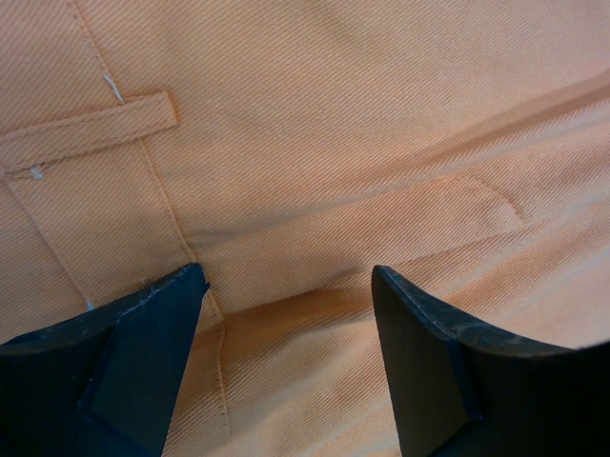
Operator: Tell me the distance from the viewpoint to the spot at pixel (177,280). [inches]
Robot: It's roughly 5.0 in from the lens.
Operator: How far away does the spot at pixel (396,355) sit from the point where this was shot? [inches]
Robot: It's 4.5 in away.
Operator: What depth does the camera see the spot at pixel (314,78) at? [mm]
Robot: I'd estimate 136 mm.
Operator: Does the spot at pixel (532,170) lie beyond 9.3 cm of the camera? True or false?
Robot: True.
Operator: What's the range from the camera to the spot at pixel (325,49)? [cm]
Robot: Depth: 13.3 cm.
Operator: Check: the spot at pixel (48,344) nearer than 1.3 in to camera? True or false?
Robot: False.
